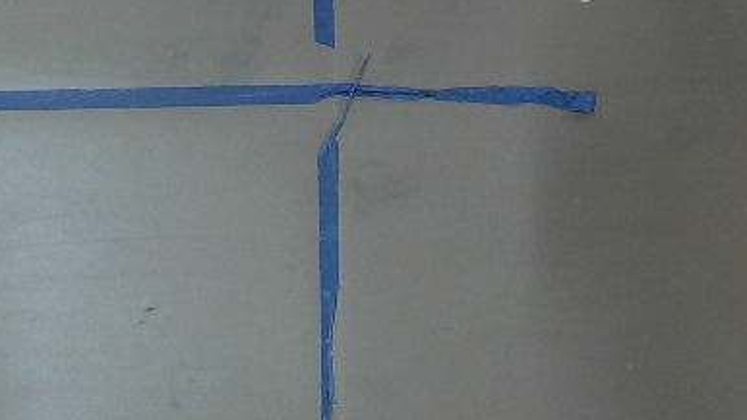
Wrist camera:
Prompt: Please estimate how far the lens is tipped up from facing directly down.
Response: 10 degrees

